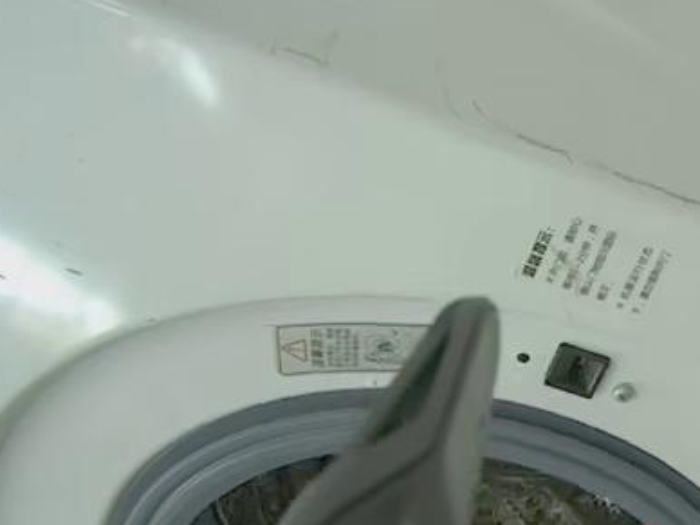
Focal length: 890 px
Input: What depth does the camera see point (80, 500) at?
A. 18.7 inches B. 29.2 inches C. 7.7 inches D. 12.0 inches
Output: A
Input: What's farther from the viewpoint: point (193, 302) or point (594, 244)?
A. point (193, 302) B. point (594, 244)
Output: A
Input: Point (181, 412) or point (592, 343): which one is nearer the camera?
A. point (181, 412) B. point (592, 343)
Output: B
